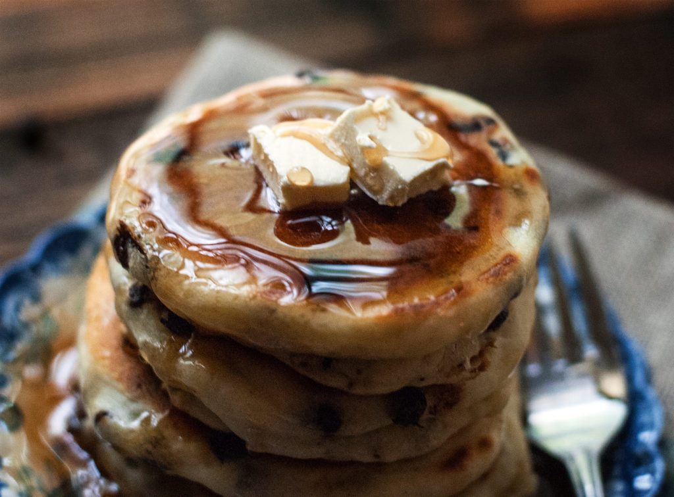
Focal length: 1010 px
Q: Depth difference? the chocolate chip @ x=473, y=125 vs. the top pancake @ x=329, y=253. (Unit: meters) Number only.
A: 0.038
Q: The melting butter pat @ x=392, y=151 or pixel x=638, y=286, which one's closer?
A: melting butter pat @ x=392, y=151
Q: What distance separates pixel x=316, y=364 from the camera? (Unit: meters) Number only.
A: 0.207
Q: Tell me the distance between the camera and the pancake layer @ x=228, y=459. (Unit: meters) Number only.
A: 0.221
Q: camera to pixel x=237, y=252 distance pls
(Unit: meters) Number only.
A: 0.206
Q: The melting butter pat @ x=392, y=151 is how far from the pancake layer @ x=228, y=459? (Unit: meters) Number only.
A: 0.076
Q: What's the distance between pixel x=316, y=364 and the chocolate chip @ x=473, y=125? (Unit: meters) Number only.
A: 0.075
